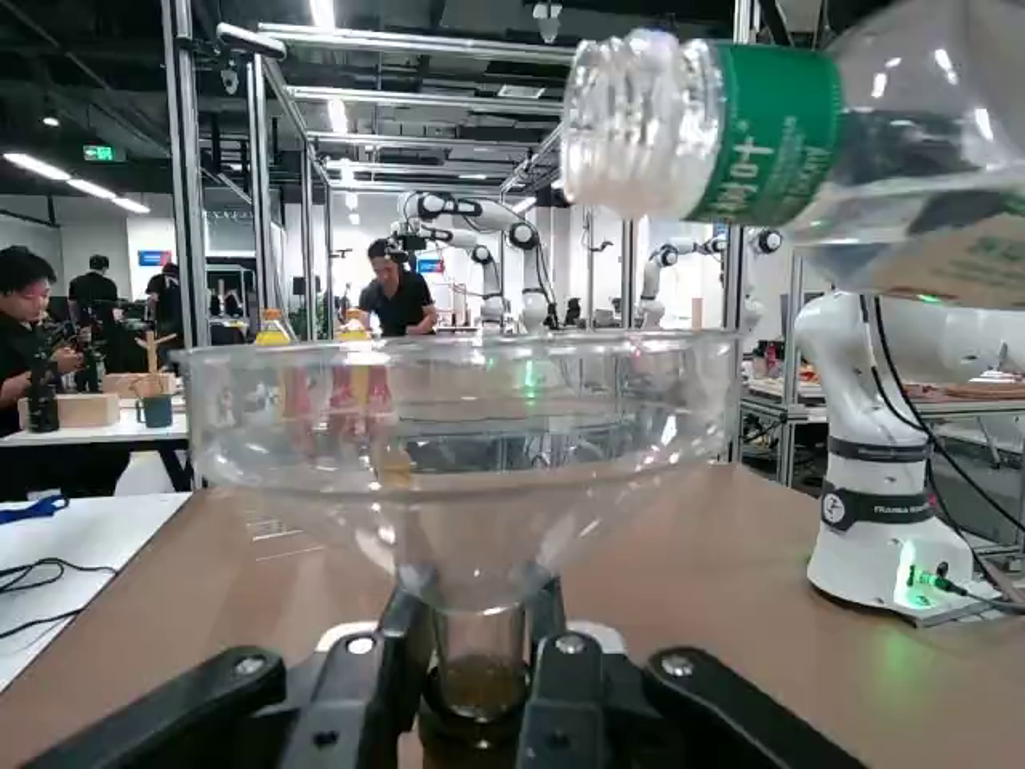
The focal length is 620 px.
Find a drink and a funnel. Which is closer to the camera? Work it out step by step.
Drink: pixel (881, 144), depth ≈ 18.3 cm
Funnel: pixel (471, 460), depth ≈ 10.0 cm
Compare the depths: 10.0 < 18.3
Closer: funnel
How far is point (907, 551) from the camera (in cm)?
74.6
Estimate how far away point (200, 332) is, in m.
1.23
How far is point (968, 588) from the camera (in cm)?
76.9
